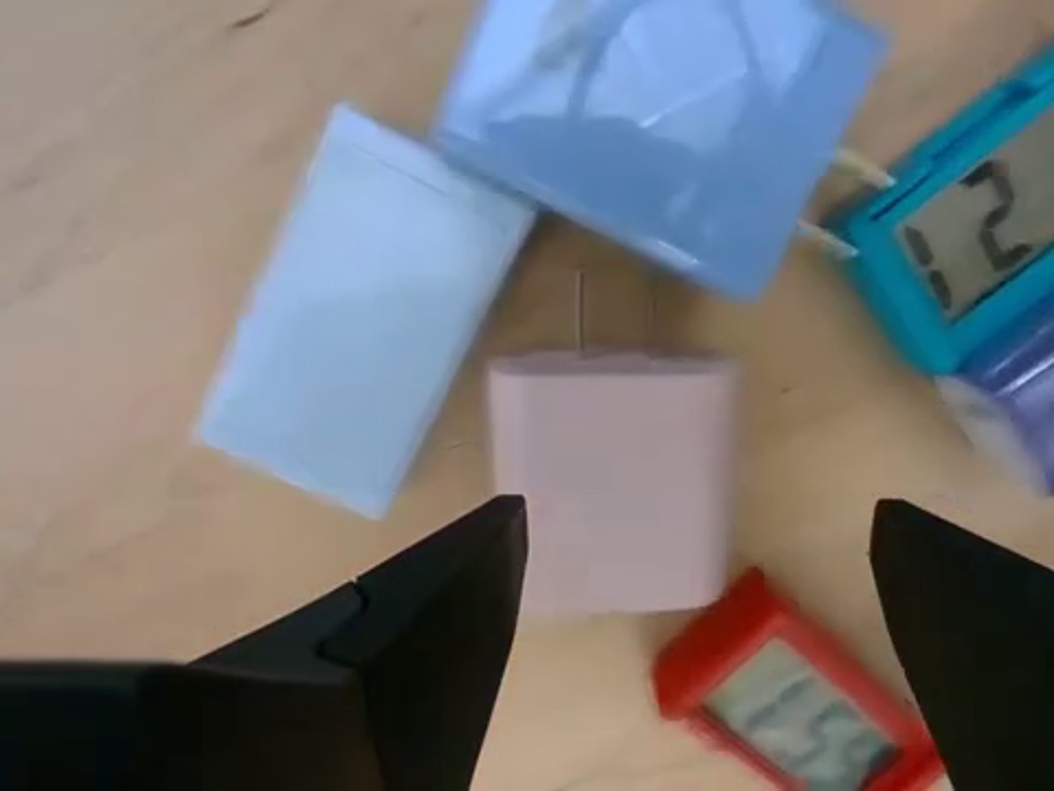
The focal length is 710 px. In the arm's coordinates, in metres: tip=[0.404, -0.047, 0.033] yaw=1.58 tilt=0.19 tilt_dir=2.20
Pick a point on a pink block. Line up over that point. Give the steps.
Pink block: pixel (613, 484)
Going straight down, the gripper lands at: (670, 483)
Offset right in the picture: about -0.010 m
Offset up in the picture: about 0.000 m
Picture right, in the arm's axes = (cos(yaw), sin(yaw)) = (cos(1.58), sin(1.58)) = (-0.009, 1.000)
Picture up, in the arm's axes = (-sin(yaw), cos(yaw)) = (-1.000, -0.009)
Move = offset right * picture right + offset up * picture up = -0.010 * (-0.009, 1.000) + 0.000 * (-1.000, -0.009) = (0.000, -0.010) m
Goal = tip + move = (0.404, -0.047) + (0.000, -0.010) = (0.404, -0.057) m
Distance to move = sqrt(0.000^2 + (-0.010)^2) = 0.010 m
Lined up already (within 0.02 m)? 0.010 < 0.02, so yes
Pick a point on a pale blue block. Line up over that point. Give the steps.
Pale blue block: pixel (363, 310)
Going straight down, the gripper lands at: (670, 483)
Offset right in the picture: about -0.053 m
Offset up in the picture: about 0.031 m
Picture right, in the arm's axes = (cos(yaw), sin(yaw)) = (cos(1.58), sin(1.58)) = (-0.009, 1.000)
Picture up, in the arm's axes = (-sin(yaw), cos(yaw)) = (-1.000, -0.009)
Move = offset right * picture right + offset up * picture up = -0.053 * (-0.009, 1.000) + 0.031 * (-1.000, -0.009) = (-0.031, -0.053) m
Goal = tip + move = (0.404, -0.047) + (-0.031, -0.053) = (0.373, -0.100) m
Distance to move = sqrt((-0.031)^2 + (-0.053)^2) = 0.061 m
Lined up already (within 0.02 m)? 0.061 >= 0.02, so no
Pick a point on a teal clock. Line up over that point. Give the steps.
Teal clock: pixel (1019, 185)
Going straight down, the gripper lands at: (670, 483)
Offset right in the picture: about 0.071 m
Offset up in the picture: about 0.052 m
Picture right, in the arm's axes = (cos(yaw), sin(yaw)) = (cos(1.58), sin(1.58)) = (-0.009, 1.000)
Picture up, in the arm's axes = (-sin(yaw), cos(yaw)) = (-1.000, -0.009)
Move = offset right * picture right + offset up * picture up = 0.071 * (-0.009, 1.000) + 0.052 * (-1.000, -0.009) = (-0.053, 0.071) m
Goal = tip + move = (0.404, -0.047) + (-0.053, 0.071) = (0.351, 0.024) m
Distance to move = sqrt((-0.053)^2 + 0.071^2) = 0.089 m
Lined up already (within 0.02 m)? 0.089 >= 0.02, so no
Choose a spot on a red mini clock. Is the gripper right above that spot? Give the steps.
Red mini clock: pixel (789, 702)
Going straight down, the gripper lands at: (670, 483)
Offset right in the picture: about 0.032 m
Offset up in the picture: about -0.061 m
Picture right, in the arm's axes = (cos(yaw), sin(yaw)) = (cos(1.58), sin(1.58)) = (-0.009, 1.000)
Picture up, in the arm's axes = (-sin(yaw), cos(yaw)) = (-1.000, -0.009)
Move = offset right * picture right + offset up * picture up = 0.032 * (-0.009, 1.000) + (-0.061) * (-1.000, -0.009) = (0.061, 0.033) m
Goal = tip + move = (0.404, -0.047) + (0.061, 0.033) = (0.465, -0.014) m
Distance to move = sqrt(0.061^2 + 0.033^2) = 0.069 m
Lined up (within 0.02 m)? 0.069 >= 0.02, so no
